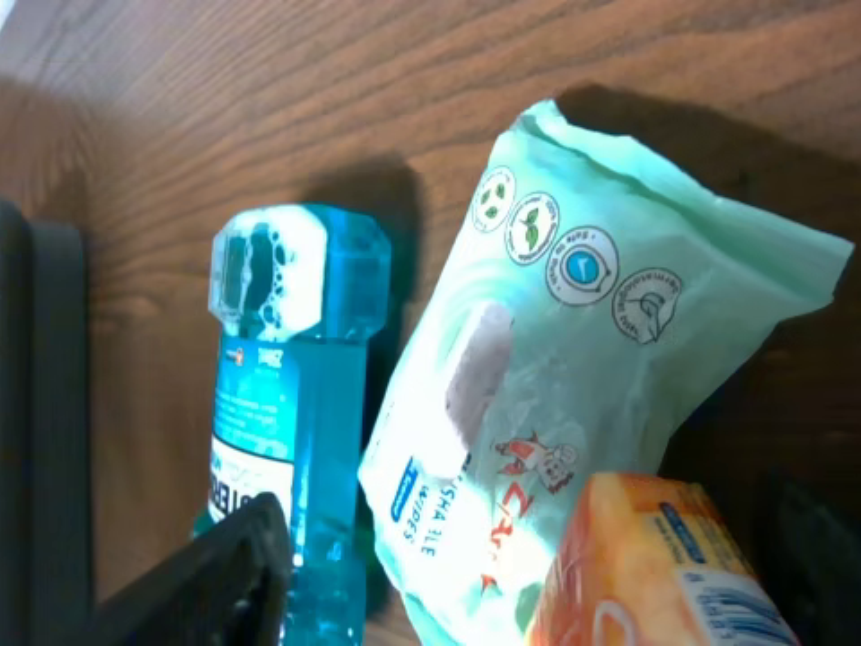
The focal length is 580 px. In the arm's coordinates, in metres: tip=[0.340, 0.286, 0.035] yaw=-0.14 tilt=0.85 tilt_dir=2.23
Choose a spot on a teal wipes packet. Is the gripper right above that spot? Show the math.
Teal wipes packet: at (623, 280)
Where the gripper would land: (555, 519)
Gap right in the image ≈ 0.017 m
Gap up in the image ≈ 0.041 m
Image right, in the arm's axes = (cos(yaw), sin(yaw)) = (cos(-0.14), sin(-0.14)) = (0.990, -0.140)
Image up, in the arm's axes = (-sin(yaw), cos(yaw)) = (0.140, 0.990)
Move = gap right · image right + gap up · image up = 0.017 · (0.990, -0.140) + 0.041 · (0.140, 0.990) = (0.023, 0.038) m
Target = tip + move = (0.340, 0.286) + (0.023, 0.038) = (0.363, 0.324) m
Length of the move = √(0.023² + 0.038²) = 0.044 m
Lined up (within 0.02 m)? 0.044 ≥ 0.02, so no
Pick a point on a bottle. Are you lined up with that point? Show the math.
Bottle: at (300, 257)
Where the gripper would land: (555, 519)
Gap right in the image ≈ -0.077 m
Gap up in the image ≈ 0.058 m
Image right, in the arm's axes = (cos(yaw), sin(yaw)) = (cos(-0.14), sin(-0.14)) = (0.990, -0.140)
Image up, in the arm's axes = (-sin(yaw), cos(yaw)) = (0.140, 0.990)
Move = gap right · image right + gap up · image up = -0.077 · (0.990, -0.140) + 0.058 · (0.140, 0.990) = (-0.068, 0.068) m
Target = tip + move = (0.340, 0.286) + (-0.068, 0.068) = (0.272, 0.354) m
Length of the move = √((-0.068)² + 0.068²) = 0.096 m
Lined up (within 0.02 m)? 0.096 ≥ 0.02, so no
